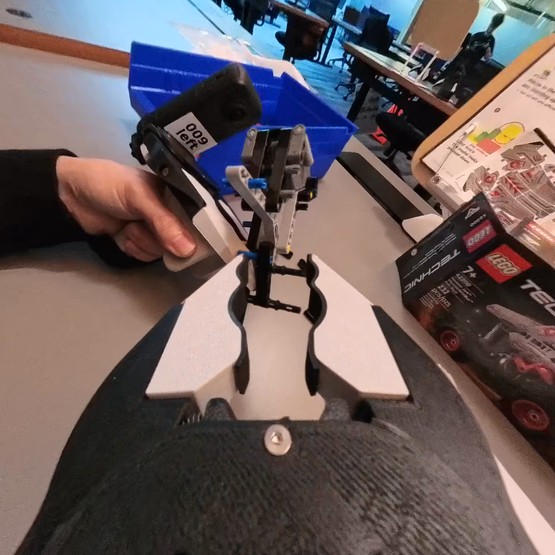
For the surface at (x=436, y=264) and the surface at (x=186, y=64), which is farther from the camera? The surface at (x=186, y=64)
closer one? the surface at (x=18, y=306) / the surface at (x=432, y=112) The surface at (x=18, y=306)
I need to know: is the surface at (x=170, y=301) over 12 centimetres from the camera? Yes
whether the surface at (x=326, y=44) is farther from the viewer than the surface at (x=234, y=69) Yes
